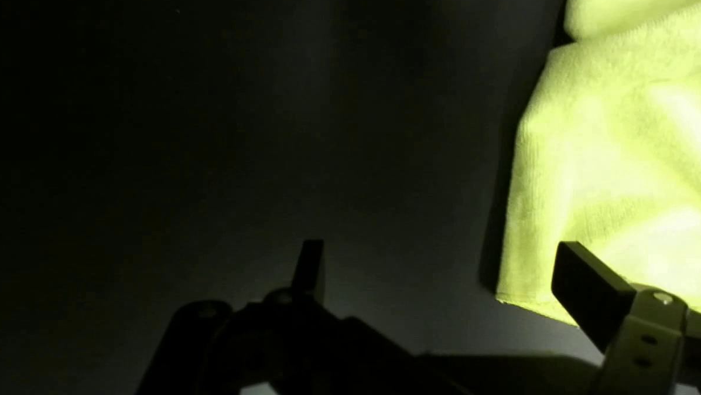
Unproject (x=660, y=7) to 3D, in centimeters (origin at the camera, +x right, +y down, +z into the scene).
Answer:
(17.9, -11.0, 24.4)

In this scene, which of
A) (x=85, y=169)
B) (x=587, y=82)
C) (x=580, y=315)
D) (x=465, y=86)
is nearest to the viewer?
(x=580, y=315)

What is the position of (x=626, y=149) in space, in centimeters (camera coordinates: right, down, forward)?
(15.7, -2.7, 24.2)

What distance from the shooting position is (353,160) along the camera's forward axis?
28.2 cm

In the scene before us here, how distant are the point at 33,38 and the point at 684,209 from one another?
16.89 inches

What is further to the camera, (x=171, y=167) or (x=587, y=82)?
(x=171, y=167)

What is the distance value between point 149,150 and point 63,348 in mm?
158

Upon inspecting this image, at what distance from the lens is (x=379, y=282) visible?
286mm

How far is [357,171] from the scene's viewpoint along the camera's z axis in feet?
0.925

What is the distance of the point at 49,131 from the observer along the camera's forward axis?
11.89 inches

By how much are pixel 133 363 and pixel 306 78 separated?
0.765 ft

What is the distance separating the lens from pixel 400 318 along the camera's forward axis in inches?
11.28

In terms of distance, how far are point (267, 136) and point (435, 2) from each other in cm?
13.7

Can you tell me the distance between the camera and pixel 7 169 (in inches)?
12.11

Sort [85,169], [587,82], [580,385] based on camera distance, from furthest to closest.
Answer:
[85,169] → [587,82] → [580,385]

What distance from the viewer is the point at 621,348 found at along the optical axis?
0.288 feet

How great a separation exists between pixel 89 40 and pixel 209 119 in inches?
3.88

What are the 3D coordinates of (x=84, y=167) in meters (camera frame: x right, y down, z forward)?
(-0.184, -0.021, 0.301)

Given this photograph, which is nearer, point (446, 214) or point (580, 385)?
point (580, 385)

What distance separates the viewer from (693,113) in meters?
0.237

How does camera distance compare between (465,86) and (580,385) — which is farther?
(465,86)

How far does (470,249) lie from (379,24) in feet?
0.511

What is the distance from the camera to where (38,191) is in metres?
0.306
